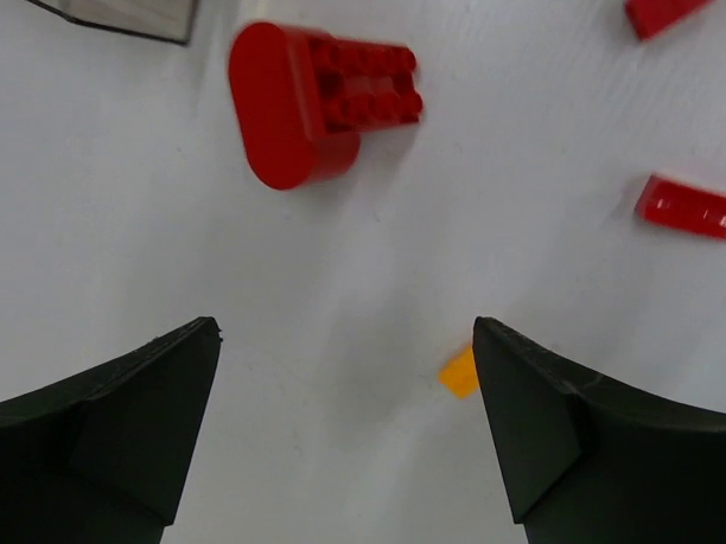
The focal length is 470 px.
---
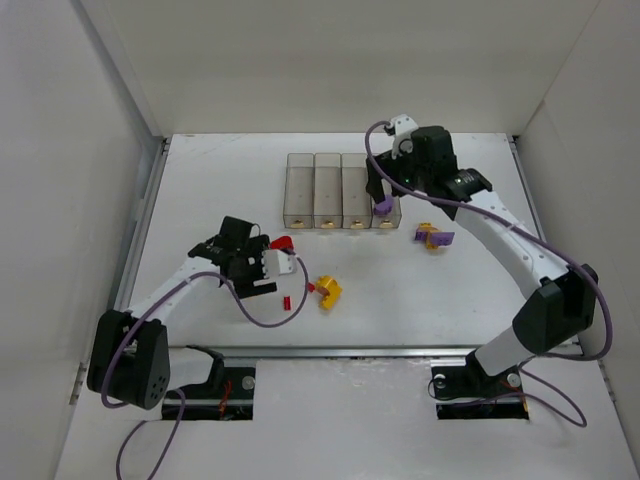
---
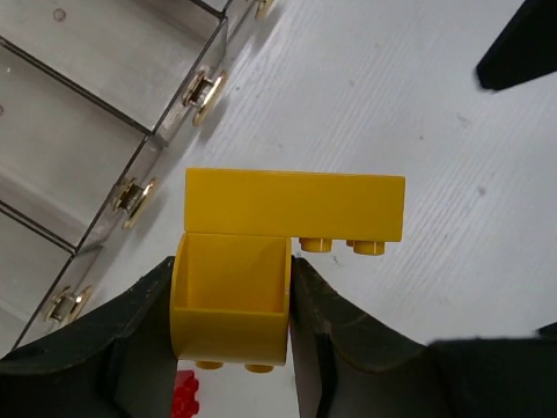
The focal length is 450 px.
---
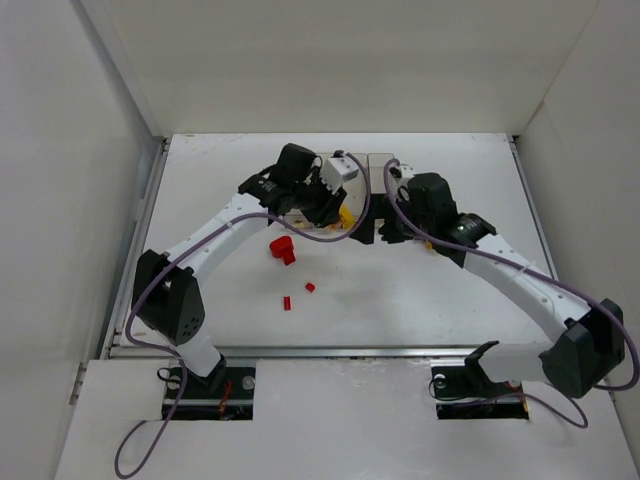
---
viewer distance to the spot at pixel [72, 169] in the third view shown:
30.7 cm.
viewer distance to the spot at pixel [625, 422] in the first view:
6.5 cm.
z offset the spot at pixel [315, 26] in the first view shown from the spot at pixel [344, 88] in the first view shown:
4.3 cm.
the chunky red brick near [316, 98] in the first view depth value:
14.8 cm.
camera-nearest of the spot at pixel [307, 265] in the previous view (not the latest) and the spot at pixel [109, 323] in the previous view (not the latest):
The spot at pixel [109, 323] in the previous view (not the latest).
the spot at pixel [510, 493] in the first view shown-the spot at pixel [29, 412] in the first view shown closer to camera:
The spot at pixel [29, 412] in the first view shown.
